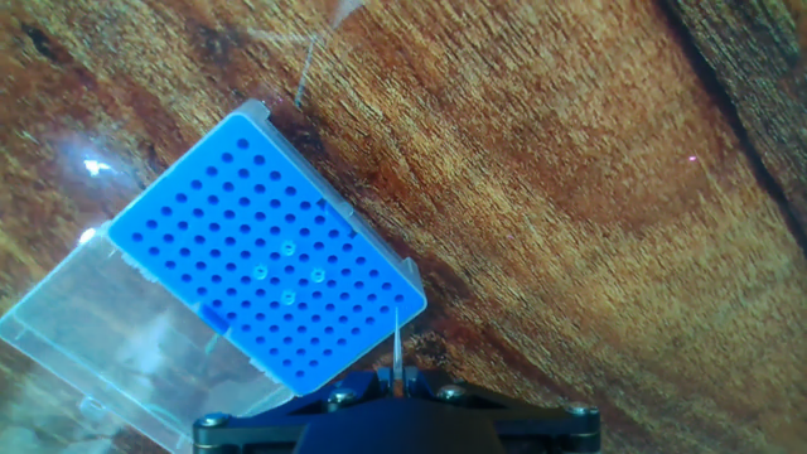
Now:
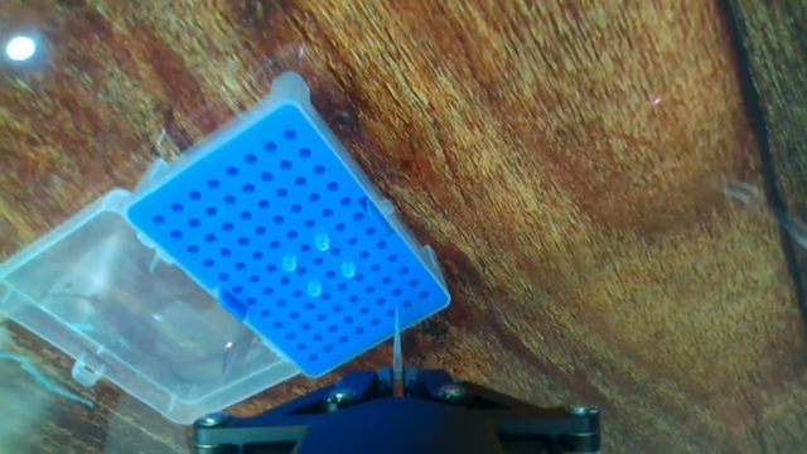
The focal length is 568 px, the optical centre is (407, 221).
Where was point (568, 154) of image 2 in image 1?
[529, 151]
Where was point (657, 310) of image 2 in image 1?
[668, 313]
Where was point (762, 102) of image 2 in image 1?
[719, 76]
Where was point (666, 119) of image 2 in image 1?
[622, 105]
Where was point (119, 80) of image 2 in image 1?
[106, 123]
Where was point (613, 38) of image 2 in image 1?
[548, 32]
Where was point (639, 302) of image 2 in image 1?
[645, 305]
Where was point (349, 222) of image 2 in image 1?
[312, 226]
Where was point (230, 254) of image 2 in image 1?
[205, 267]
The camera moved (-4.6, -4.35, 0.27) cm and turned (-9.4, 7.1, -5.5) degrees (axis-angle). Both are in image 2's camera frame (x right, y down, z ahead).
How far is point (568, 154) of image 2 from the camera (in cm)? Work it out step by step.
Same point in image 1: (529, 151)
Lens distortion: small
Without the rotation = (529, 151) rotated by (9.4, -7.1, 5.5) degrees = (470, 65)
Disparity in x = 470 - 568 = -98 px
Pixels from centre = 470 - 407 = 63 px
Depth = (focal length · move right - pixels from centre · move ahead) / disparity = (568 · (-4.6) - 63 · 0.27) / (-98) = (-2612.8 - 17.01) / (-98) = -2629.81 / (-98) = 26.8 cm
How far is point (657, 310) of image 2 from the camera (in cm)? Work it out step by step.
Same point in image 1: (668, 313)
Lens distortion: small
Without the rotation = (668, 313) rotated by (9.4, -7.1, 5.5) degrees = (579, 237)
Disparity in x = 579 - 657 = -78 px
Pixels from centre = 579 - 407 = 172 px
Depth = (focal length · move right - pixels from centre · move ahead) / disparity = (568 · (-4.6) - 172 · 0.27) / (-78) = (-2612.8 - 46.44) / (-78) = -2659.24 / (-78) = 34.1 cm
